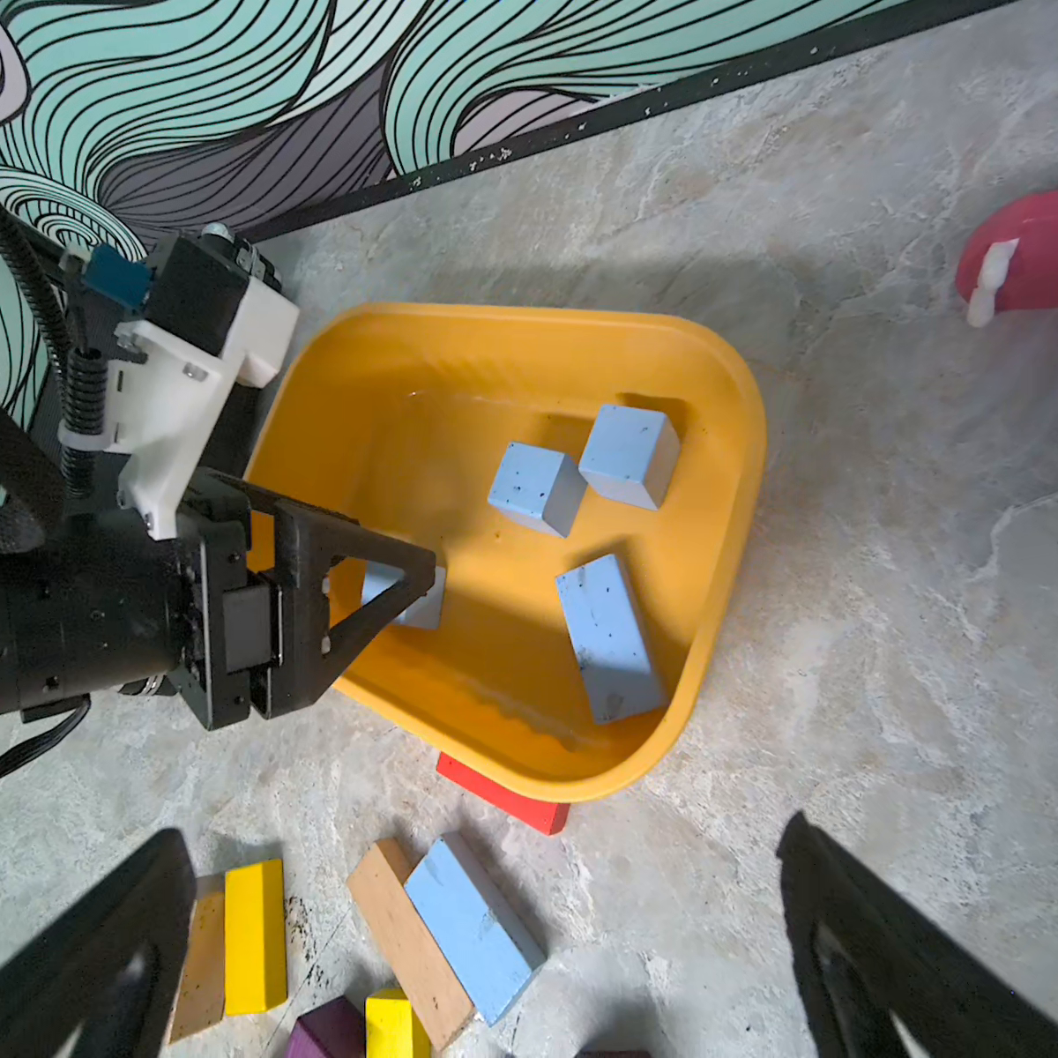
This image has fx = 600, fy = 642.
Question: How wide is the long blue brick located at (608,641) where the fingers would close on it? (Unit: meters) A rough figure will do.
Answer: 0.03

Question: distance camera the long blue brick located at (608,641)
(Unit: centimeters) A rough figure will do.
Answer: 24

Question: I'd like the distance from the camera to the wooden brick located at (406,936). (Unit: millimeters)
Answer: 255

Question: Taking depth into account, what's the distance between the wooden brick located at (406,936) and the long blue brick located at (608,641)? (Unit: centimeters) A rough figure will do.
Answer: 15

